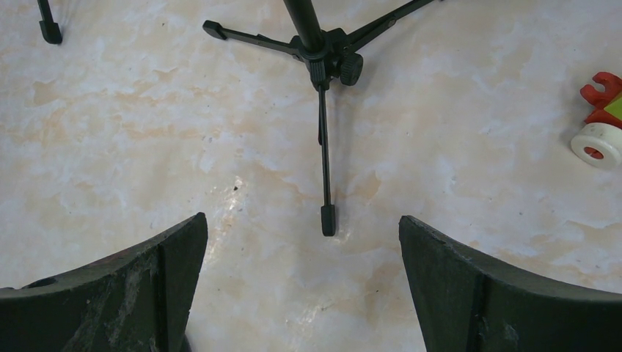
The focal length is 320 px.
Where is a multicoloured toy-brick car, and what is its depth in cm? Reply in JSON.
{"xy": [597, 142], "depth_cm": 17.9}
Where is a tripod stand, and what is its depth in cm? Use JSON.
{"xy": [325, 49], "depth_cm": 20.6}
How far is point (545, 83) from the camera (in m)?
0.213
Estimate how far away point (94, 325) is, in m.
0.070
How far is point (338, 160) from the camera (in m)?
0.238
